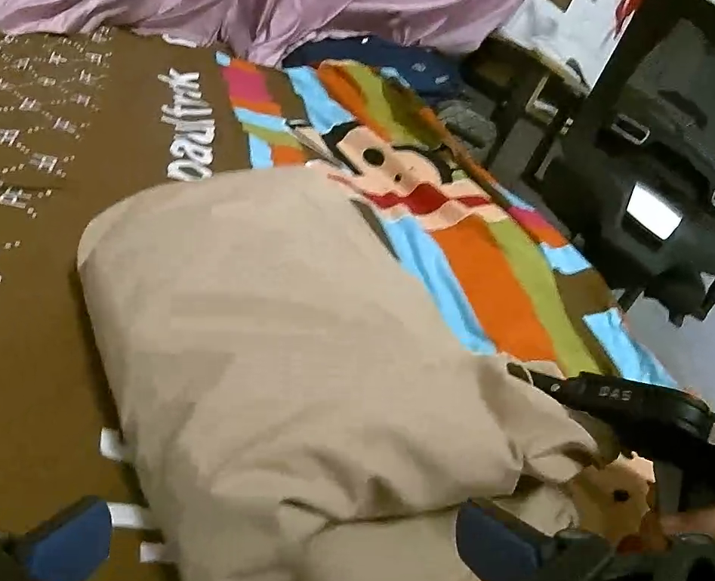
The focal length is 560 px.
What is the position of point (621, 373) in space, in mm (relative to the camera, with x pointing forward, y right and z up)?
(613, 318, -89)

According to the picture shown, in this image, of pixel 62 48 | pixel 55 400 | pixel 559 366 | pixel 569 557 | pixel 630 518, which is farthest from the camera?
pixel 62 48

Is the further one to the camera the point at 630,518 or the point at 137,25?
the point at 137,25

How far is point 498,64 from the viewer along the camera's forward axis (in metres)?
1.407

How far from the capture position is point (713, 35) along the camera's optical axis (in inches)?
32.02

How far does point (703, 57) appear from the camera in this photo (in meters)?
0.851

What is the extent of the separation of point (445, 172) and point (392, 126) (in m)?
0.210

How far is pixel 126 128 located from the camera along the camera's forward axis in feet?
2.027

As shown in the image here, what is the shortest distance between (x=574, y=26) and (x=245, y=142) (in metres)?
1.489

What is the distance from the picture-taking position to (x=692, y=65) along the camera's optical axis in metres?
0.875

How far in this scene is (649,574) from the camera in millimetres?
77

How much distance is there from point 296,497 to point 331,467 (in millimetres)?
21

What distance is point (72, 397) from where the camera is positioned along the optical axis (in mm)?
276

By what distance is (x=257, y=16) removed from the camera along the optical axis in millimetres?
1258

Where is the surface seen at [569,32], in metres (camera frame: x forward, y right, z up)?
(1.679, 0.739, 0.892)

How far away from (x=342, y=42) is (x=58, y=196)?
3.515ft

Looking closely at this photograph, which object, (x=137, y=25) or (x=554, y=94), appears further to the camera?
(x=554, y=94)

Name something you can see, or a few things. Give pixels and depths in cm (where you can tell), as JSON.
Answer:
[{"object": "large beige garment", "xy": [300, 373]}, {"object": "striped cartoon monkey blanket", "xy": [468, 220], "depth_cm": 73.3}, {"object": "black office chair", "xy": [686, 168], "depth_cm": 95.4}]
